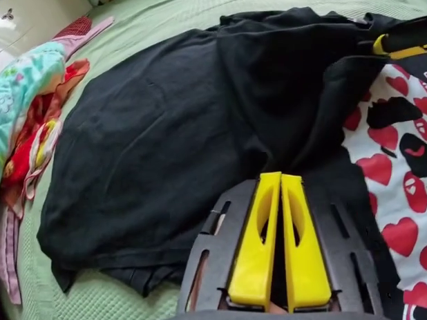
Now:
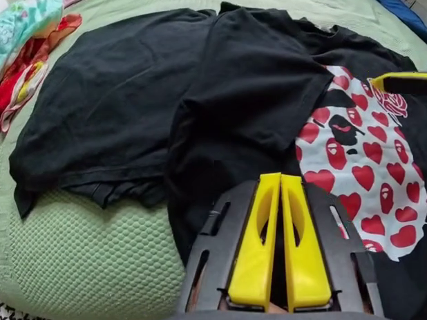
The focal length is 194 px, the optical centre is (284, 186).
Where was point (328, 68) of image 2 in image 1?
[380, 69]
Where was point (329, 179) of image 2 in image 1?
[412, 229]
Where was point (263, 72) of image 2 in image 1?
[306, 93]
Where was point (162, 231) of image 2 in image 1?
hidden
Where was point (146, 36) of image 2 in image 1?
[153, 74]
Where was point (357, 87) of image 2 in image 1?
[417, 88]
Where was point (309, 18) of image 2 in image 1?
[337, 10]
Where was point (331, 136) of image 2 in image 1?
[407, 168]
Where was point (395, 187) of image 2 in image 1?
out of view
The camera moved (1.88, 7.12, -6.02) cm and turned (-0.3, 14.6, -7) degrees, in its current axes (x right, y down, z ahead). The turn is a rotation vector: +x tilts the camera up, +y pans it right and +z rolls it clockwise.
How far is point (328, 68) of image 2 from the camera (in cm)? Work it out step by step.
In image 1: (380, 69)
Lens distortion: too large to triangulate
Depth ≈ 36.9 cm
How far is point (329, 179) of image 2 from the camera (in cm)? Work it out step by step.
In image 1: (412, 229)
Lens distortion: too large to triangulate
Depth ≈ 28.3 cm
